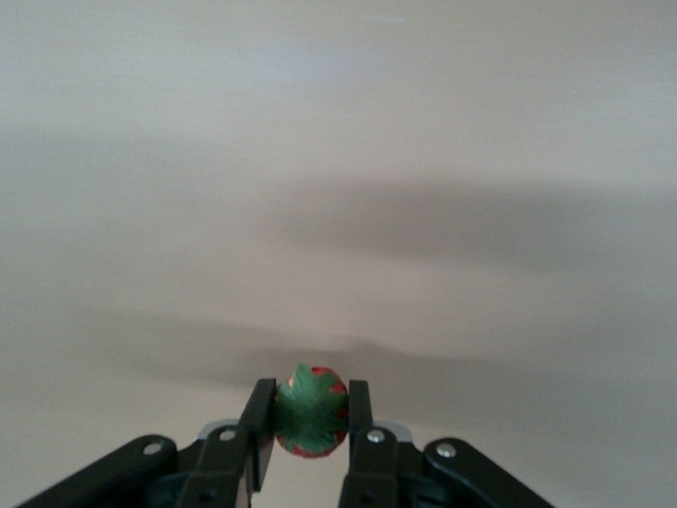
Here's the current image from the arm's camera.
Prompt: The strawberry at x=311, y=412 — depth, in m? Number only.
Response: 0.139

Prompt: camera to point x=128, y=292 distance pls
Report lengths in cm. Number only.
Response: 18.9

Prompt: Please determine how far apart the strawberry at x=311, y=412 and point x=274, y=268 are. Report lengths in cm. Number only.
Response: 6.6

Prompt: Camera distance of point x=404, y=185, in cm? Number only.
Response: 16.7

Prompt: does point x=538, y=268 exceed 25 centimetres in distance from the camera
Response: No.

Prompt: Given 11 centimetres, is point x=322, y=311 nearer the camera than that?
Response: No.

